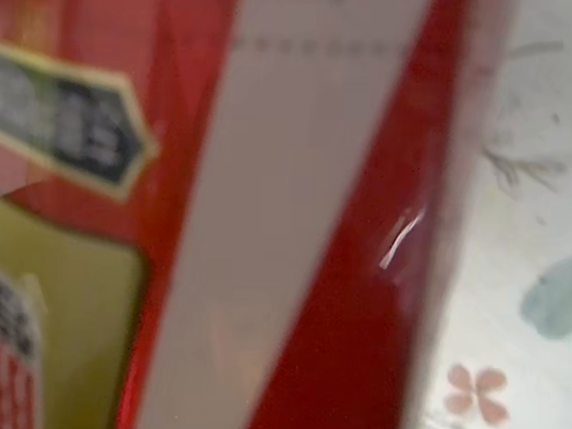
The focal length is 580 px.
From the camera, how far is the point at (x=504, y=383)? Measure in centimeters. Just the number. 15.7
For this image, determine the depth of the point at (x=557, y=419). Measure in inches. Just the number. 6.1
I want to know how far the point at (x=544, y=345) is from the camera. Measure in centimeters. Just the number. 15.2
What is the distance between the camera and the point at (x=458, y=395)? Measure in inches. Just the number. 6.3
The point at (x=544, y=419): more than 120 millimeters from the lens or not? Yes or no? Yes
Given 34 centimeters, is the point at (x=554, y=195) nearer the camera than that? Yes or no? Yes
